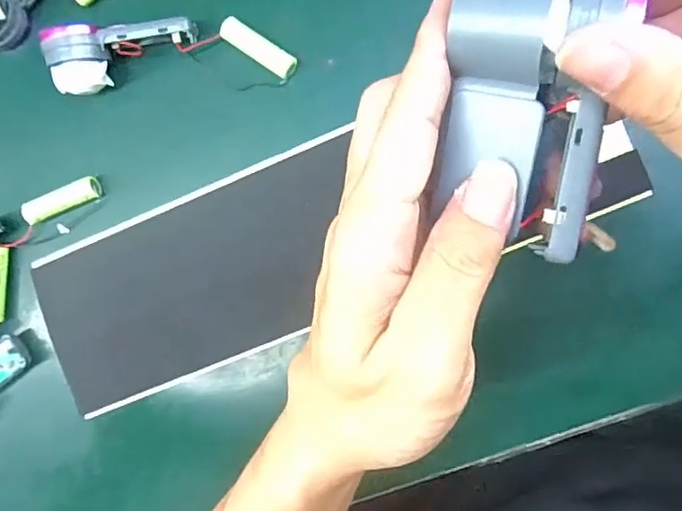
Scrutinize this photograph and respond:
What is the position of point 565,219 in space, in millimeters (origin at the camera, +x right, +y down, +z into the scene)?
(71, -12, 183)

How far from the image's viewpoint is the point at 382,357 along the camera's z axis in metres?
0.177

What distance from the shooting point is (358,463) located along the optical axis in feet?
0.659

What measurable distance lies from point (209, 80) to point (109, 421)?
231mm

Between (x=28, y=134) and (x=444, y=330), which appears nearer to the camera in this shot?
(x=444, y=330)

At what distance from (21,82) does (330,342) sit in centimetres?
32.8

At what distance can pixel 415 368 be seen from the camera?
0.174 metres

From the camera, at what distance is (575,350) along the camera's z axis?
1.142 feet

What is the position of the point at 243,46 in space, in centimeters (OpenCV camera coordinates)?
(-6.0, -12.9, 34.5)

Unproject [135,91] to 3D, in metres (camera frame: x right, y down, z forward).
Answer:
(-0.133, -0.106, 0.367)

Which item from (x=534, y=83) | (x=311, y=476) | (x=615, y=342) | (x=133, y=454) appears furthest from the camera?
(x=133, y=454)

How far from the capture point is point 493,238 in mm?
180

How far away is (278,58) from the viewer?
34.3 centimetres

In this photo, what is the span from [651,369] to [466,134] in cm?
22.3

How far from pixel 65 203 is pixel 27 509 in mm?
210

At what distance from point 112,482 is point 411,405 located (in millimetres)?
285

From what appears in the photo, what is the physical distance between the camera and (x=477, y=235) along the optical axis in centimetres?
17.9

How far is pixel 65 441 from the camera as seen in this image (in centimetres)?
38.8

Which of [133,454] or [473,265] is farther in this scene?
[133,454]

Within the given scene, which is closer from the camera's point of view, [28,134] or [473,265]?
[473,265]

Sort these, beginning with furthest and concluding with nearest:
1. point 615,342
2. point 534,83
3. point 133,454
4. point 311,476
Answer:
point 133,454
point 615,342
point 311,476
point 534,83

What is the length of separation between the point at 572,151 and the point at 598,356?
207 mm

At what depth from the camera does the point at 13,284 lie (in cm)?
38.4
